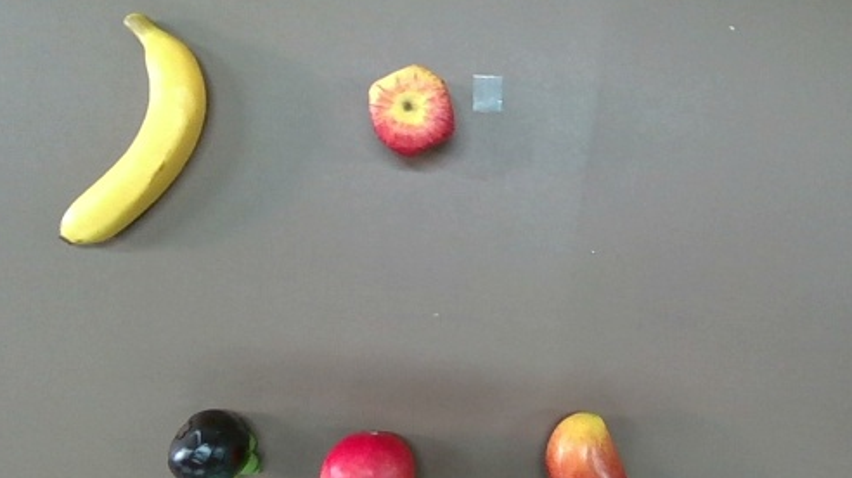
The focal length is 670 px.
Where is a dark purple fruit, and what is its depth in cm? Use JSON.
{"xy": [210, 449], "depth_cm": 52.7}
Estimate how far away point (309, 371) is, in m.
0.578
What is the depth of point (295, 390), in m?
0.579
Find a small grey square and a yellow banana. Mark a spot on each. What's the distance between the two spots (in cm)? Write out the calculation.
Small grey square: at (487, 92), depth ≈ 56.4 cm
Yellow banana: at (170, 129), depth ≈ 52.0 cm
Gap across the image ≈ 24.8 cm
Depth gap = 56.4 - 52.0 = 4.4 cm
Distance = √(gap across the image² + depth gap²) = √(24.8² + 4.4²) = 25.2 cm
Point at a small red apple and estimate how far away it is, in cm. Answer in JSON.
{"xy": [411, 109], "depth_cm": 50.4}
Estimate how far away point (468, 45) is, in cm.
55.9
